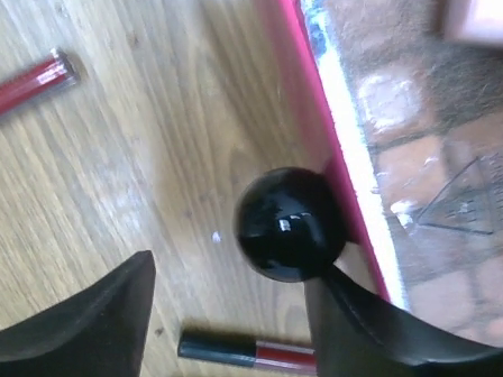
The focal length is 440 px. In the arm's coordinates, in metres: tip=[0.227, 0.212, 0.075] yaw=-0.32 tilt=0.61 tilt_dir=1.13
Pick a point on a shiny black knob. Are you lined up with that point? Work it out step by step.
Shiny black knob: pixel (291, 233)
Going straight down, the gripper lands at: (221, 209)
Gap right in the picture: about 0.016 m
Gap up in the picture: about 0.018 m (measured in the arm's xy plane; from this camera angle, the point appears below the landing spot)
Picture right, in the arm's axes = (cos(yaw), sin(yaw)) = (cos(-0.32), sin(-0.32)) = (0.949, -0.315)
Picture up, in the arm's axes = (-sin(yaw), cos(yaw)) = (0.315, 0.949)
Move = gap right * picture right + gap up * picture up = 0.016 * (0.949, -0.315) + 0.018 * (0.315, 0.949) = (0.021, 0.012) m
Goal = tip + move = (0.227, 0.212) + (0.021, 0.012) = (0.248, 0.224) m
Length of the move = sqrt(0.021^2 + 0.012^2) = 0.024 m
Lined up (within 0.02 m)? 0.024 >= 0.02, so no
